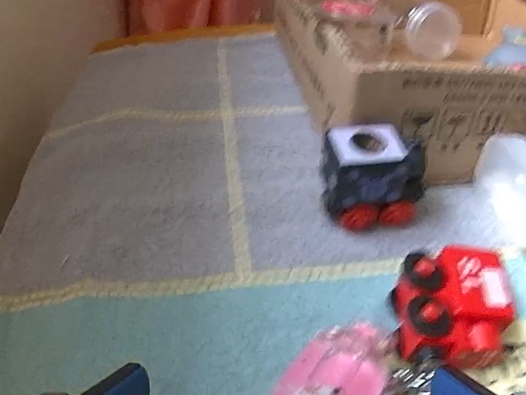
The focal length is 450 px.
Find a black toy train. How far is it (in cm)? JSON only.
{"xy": [371, 171], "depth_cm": 19.8}
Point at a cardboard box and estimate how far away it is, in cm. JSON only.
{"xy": [454, 103], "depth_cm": 21.5}
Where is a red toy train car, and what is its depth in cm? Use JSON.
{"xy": [451, 302], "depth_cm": 16.9}
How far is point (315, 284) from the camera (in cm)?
20.8
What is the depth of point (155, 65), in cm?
35.3
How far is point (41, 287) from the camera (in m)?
0.195
